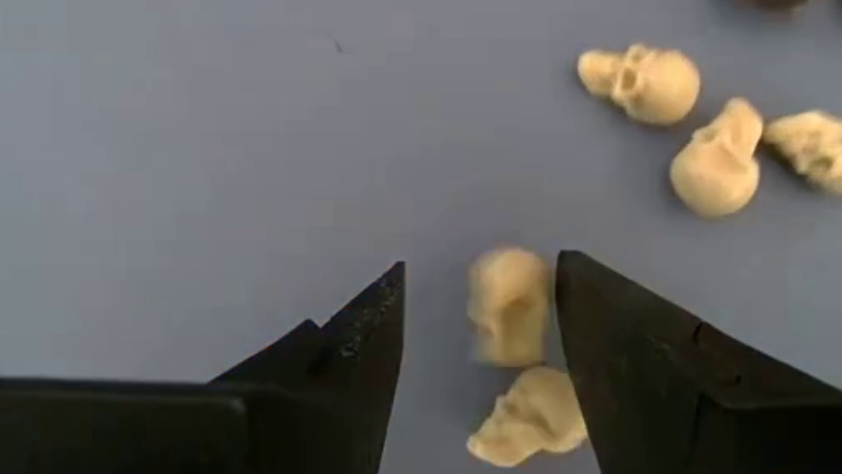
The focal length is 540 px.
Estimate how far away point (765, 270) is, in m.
0.115
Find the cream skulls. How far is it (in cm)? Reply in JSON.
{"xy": [640, 84], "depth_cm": 11.2}
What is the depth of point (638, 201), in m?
0.118
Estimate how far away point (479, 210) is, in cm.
12.0
